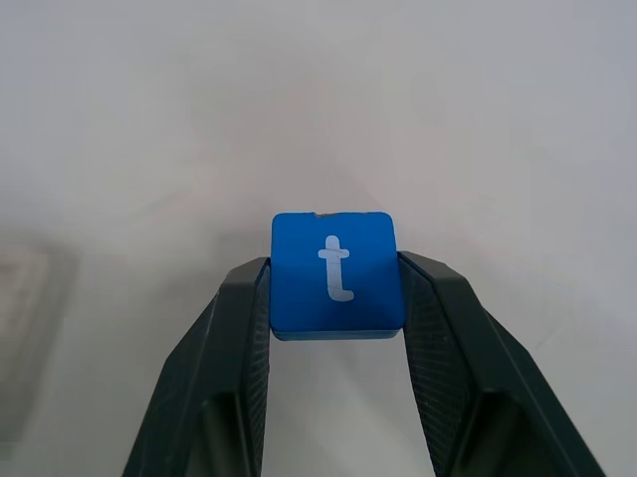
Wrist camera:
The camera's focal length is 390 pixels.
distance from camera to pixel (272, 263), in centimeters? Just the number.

9.7

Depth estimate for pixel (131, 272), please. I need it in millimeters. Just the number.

122

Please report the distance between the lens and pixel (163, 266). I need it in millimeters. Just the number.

123

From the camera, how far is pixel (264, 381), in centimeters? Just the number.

7.8

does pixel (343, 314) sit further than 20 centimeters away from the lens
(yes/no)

No.

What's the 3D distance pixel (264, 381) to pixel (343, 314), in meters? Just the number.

0.023

